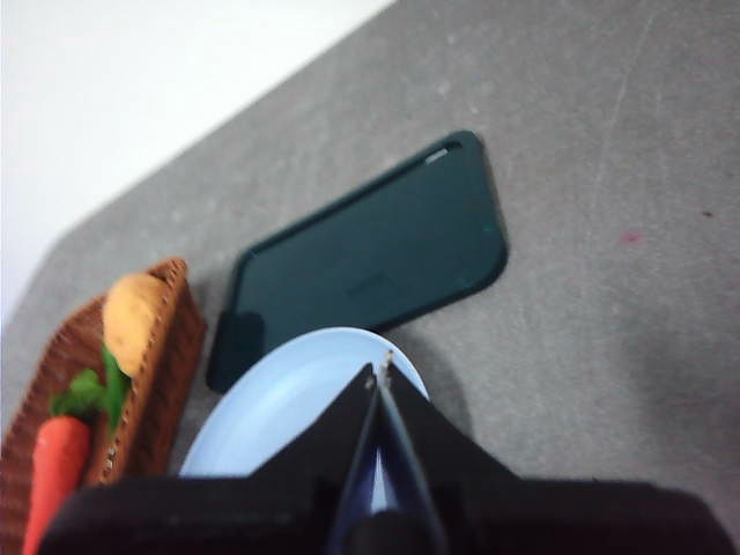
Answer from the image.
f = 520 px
What's the planar correction from the current tool axis to the carrot located at (63, 438)? Use a full sentence.

You point straight at the carrot located at (63, 438) after moving 27.4 cm to the left and 22.3 cm down.

The plate located at (289, 387): nearer than 11 cm to the end effector's fingertips? True or false?

false

Would the hand remain short of the carrot located at (63, 438) following a 40 cm forward move along its axis? True or false?

false

